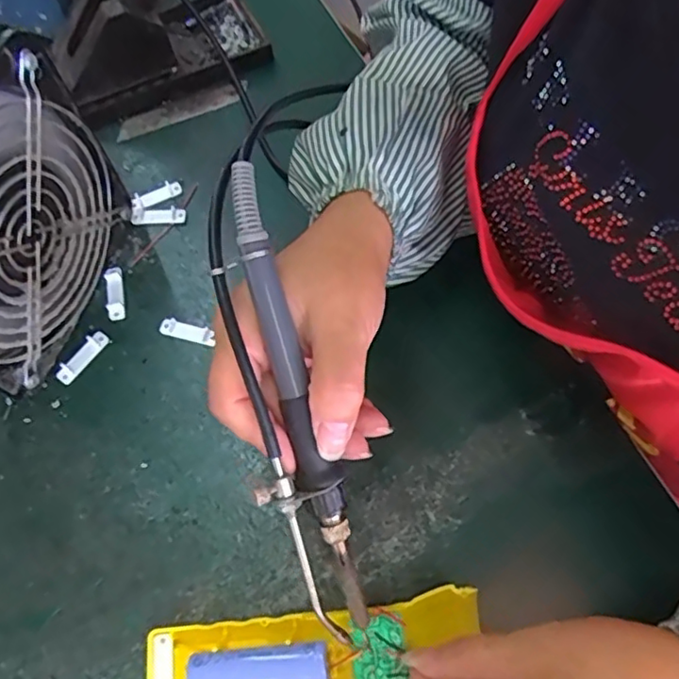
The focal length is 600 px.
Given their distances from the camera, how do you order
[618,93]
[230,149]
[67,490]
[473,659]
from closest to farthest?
[618,93] < [473,659] < [67,490] < [230,149]

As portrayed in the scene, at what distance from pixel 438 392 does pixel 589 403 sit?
0.089 meters

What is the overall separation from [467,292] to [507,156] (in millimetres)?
83

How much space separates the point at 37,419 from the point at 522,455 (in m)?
0.285

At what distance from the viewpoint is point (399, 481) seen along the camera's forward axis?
1.099ft

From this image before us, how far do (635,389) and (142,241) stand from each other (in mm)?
312

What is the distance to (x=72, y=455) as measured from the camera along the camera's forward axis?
346mm

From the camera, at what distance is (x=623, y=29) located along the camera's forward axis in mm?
211

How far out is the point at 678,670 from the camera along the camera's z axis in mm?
211

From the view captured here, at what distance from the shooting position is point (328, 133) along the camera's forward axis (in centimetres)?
30.4

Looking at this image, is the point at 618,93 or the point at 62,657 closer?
the point at 618,93

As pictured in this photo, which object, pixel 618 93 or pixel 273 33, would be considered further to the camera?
pixel 273 33

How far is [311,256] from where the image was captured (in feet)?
0.874

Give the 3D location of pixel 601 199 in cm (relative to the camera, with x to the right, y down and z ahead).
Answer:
(10.9, -5.9, 25.2)

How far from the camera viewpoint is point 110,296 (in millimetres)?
383

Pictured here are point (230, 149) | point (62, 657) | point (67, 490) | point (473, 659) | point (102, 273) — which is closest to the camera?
point (473, 659)

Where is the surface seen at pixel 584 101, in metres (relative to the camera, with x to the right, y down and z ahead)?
(0.096, -0.094, 0.237)

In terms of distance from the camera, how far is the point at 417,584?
1.036ft

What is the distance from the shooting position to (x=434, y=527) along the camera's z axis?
327 mm

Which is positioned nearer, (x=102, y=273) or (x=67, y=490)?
(x=67, y=490)

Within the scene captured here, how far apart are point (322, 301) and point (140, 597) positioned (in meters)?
0.193

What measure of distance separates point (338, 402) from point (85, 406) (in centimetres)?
19.6

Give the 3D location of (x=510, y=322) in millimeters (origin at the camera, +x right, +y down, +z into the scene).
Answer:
(105, -10, 368)
